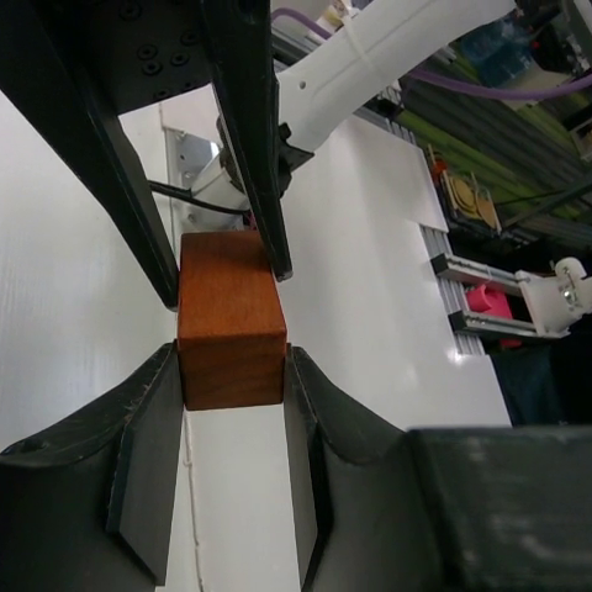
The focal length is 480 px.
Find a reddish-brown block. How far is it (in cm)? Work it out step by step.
Position in the image: (232, 326)
Endpoints: (178, 322), (283, 318)
Size in pixels = sqrt((283 - 178)**2 + (322 - 318)**2) = 105 px
Real size ~ 2.9 cm
Depth = focal length * real size / size in pixels = 480 * 2.9 / 105 = 13.3 cm
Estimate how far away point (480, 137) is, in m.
2.908
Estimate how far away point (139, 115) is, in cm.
56.7
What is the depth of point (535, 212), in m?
2.446
